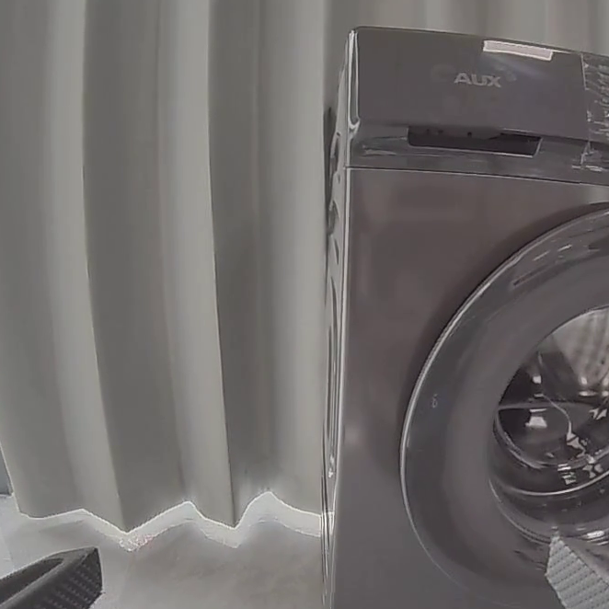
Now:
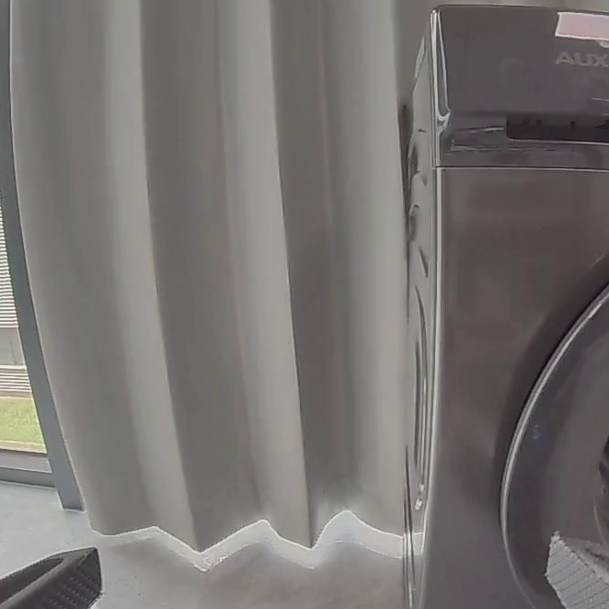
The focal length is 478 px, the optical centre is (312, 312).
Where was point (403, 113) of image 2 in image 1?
[328, 114]
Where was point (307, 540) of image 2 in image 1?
[230, 520]
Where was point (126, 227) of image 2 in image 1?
[57, 212]
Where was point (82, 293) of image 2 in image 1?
[11, 276]
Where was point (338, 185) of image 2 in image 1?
[263, 179]
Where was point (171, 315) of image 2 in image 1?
[99, 300]
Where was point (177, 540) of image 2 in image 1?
[104, 521]
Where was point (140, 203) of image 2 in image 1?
[72, 189]
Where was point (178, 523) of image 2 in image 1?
[106, 506]
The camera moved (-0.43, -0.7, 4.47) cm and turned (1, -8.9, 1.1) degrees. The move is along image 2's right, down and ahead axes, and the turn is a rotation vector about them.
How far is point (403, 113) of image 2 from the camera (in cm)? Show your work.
In image 1: (328, 114)
Lens distortion: too large to triangulate
Estimated depth ≈ 68.5 cm
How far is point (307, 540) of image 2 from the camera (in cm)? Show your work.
In image 1: (230, 520)
Lens distortion: too large to triangulate
Estimated depth ≈ 89.8 cm
